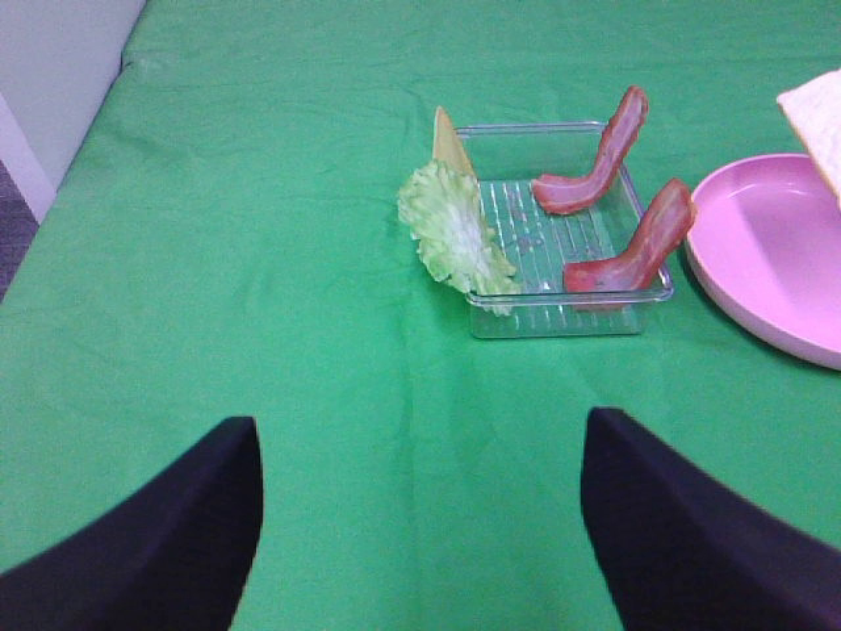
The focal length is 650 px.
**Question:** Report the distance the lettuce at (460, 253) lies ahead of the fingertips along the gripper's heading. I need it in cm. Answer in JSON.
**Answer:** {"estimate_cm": 30.5}

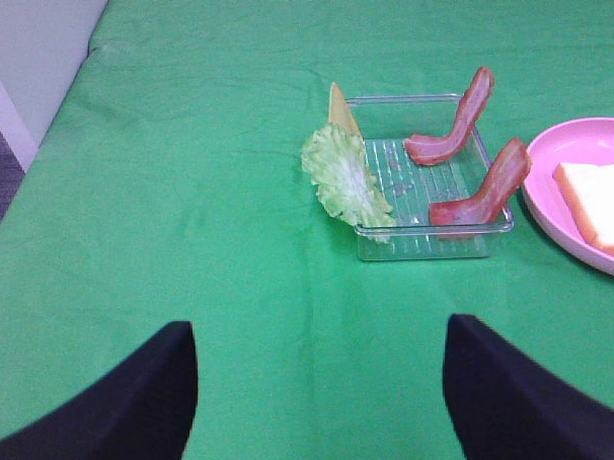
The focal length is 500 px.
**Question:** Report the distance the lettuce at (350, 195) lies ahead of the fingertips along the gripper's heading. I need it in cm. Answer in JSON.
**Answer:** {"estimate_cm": 30.5}

